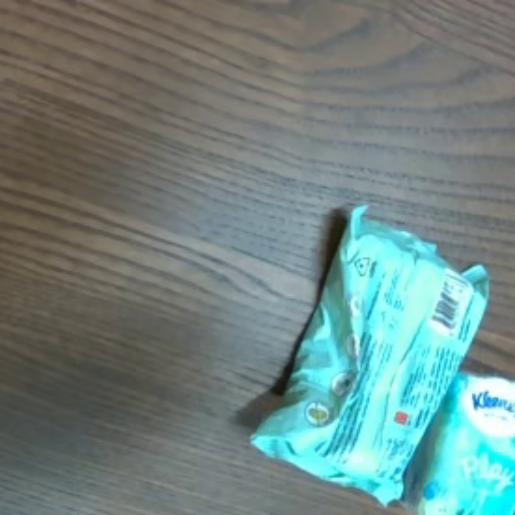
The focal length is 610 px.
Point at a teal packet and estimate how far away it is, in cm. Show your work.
Pixel: (392, 325)
Edge pixels: (323, 477), (426, 243)
Apparent span = √((426 - 323)² + (477 - 243)²) = 256 px
True span ≈ 11.9 cm
Depth = focal length · true span / apparent span = 610 · 11.9 / 256 = 28.4 cm
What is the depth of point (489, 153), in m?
0.294
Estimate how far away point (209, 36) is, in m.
0.276
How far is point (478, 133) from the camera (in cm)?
29.2
